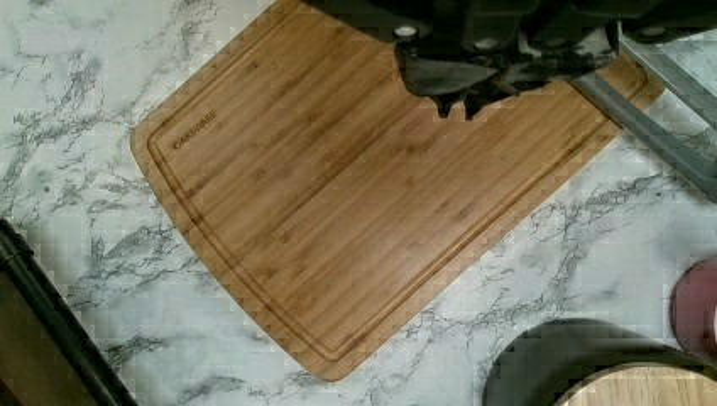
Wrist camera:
(1) How far from the camera would you say the bamboo cutting board at (355, 195) is? Reply in plain English.
Solution: In this image, the depth of the bamboo cutting board at (355, 195) is roughly 45.8 cm.
(2) Which object has the greater depth, point (210, 156) or point (509, 379)? Reply in plain English.
Solution: As for point (210, 156) and point (509, 379), the farther away is point (210, 156).
(3) What is the distance between the camera and point (653, 83)? Reply in plain English.
Solution: Point (653, 83) appears at a camera distance of 44.4 cm.
(4) Distance of point (606, 153) from camera < 100 cm? (Y/N)
Solution: Y
